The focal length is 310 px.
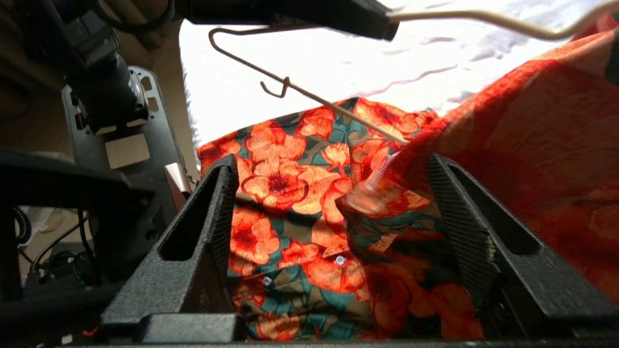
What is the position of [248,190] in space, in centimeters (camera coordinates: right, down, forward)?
(-9.8, 2.5, 49.1)

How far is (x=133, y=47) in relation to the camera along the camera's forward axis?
1.315m

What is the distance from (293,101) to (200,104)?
17.4cm

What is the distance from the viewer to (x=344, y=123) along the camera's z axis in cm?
51.5

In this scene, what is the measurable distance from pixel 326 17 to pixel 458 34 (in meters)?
0.511

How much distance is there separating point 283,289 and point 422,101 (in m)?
0.368

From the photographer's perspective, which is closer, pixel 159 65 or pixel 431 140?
pixel 431 140

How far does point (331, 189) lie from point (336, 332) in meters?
0.195

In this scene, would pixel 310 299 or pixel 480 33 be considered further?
pixel 480 33

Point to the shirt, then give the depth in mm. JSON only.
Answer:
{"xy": [281, 193], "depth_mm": 480}

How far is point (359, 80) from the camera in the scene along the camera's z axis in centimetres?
54.1

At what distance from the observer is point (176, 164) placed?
502 mm

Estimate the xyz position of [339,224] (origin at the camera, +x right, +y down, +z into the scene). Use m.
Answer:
(0.041, 0.071, 0.447)

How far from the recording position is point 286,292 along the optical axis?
1.393ft

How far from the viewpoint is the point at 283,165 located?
1.621 ft

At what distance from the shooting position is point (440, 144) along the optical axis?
140 mm

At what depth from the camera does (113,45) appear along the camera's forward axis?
17.14 inches

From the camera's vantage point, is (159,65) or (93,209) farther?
(159,65)
